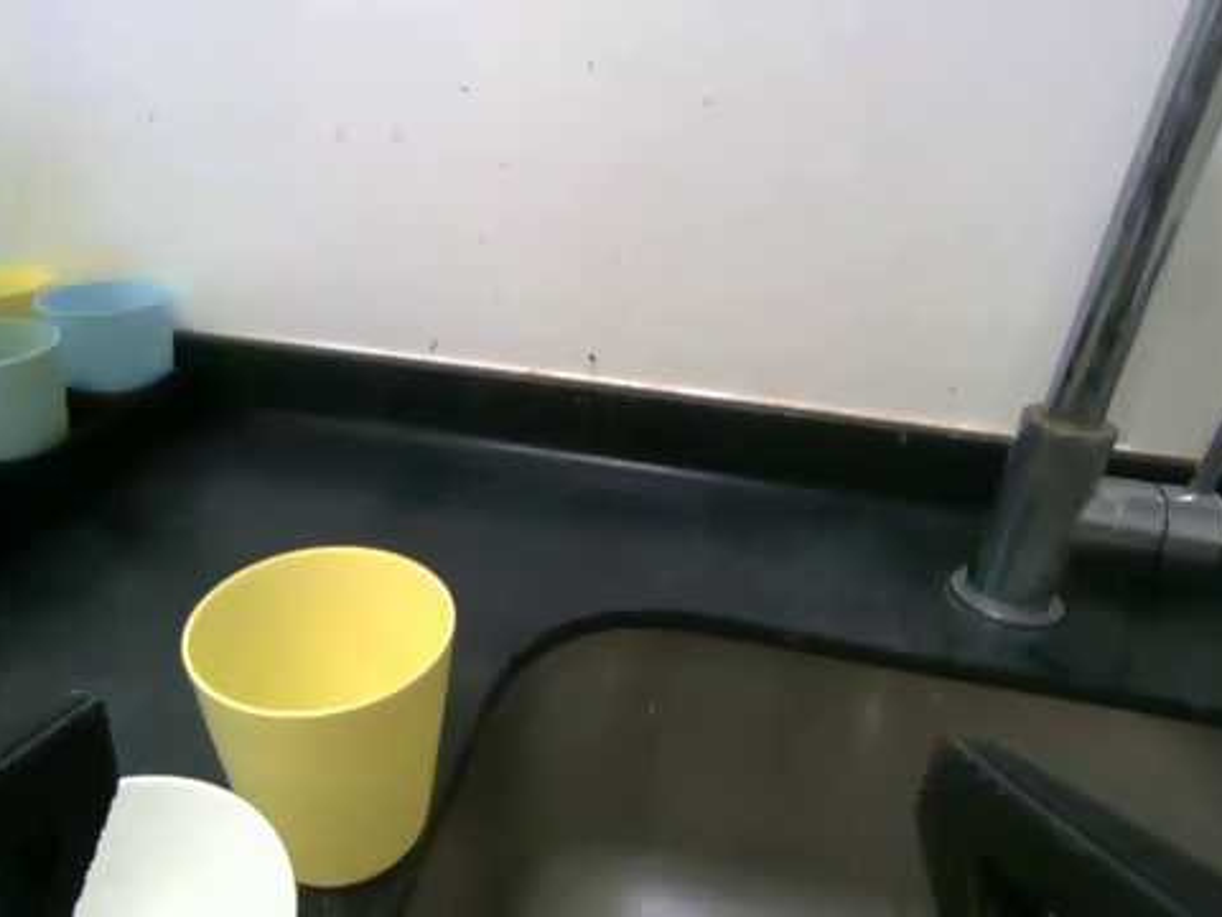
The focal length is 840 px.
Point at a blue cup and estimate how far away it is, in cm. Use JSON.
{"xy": [115, 322], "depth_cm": 48.0}
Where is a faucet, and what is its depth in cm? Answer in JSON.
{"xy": [1065, 508], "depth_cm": 35.3}
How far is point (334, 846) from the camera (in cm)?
24.4
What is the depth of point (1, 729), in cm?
30.8
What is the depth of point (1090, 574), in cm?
41.5
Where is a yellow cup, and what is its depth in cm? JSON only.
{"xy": [319, 635], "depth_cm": 28.4}
